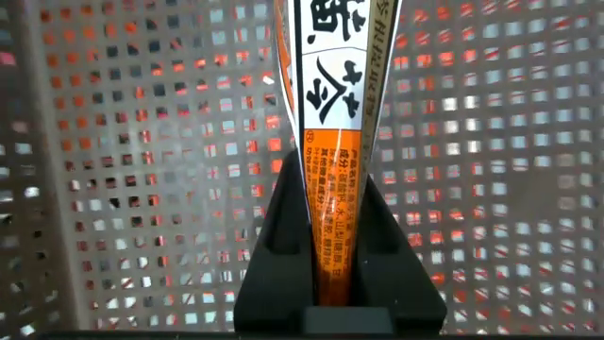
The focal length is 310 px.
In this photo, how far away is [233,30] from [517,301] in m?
0.214

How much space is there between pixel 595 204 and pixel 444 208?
7.9 centimetres

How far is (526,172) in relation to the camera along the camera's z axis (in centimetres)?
16.2

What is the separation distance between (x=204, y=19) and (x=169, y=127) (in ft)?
0.187

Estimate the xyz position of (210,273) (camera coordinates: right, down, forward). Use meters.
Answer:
(-0.050, 0.058, 0.173)

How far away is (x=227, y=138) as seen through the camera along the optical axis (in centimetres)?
16.2

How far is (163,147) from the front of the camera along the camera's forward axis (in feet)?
0.535

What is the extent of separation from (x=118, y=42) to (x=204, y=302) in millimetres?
147

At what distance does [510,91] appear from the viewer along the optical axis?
0.156 metres

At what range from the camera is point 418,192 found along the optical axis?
0.164 m

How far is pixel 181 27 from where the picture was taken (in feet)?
0.505

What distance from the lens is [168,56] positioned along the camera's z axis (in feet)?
0.512

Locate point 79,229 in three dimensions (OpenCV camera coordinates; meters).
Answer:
(-0.121, 0.033, 0.168)

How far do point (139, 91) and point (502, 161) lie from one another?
0.193 m

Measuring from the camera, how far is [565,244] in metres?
0.167

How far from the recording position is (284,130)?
159mm

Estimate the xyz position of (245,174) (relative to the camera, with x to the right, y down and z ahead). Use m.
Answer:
(-0.029, 0.003, 0.164)

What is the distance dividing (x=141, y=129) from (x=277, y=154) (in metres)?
0.073
